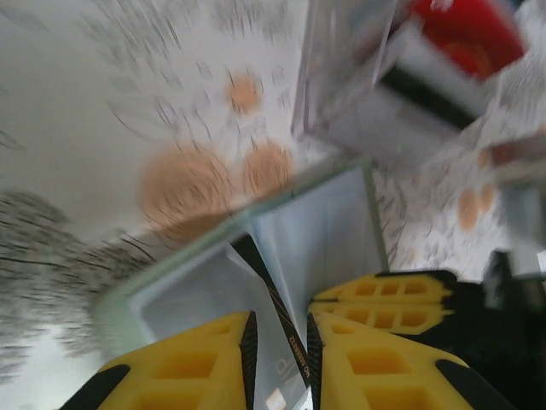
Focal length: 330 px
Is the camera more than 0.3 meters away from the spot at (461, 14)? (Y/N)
N

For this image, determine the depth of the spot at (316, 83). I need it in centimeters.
Depth: 18.0 centimeters.

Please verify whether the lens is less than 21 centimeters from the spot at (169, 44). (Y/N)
Y

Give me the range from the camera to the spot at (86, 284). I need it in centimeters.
Estimated at 11.8 centimeters.

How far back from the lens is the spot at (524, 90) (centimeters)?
Its depth is about 37.0 centimeters.

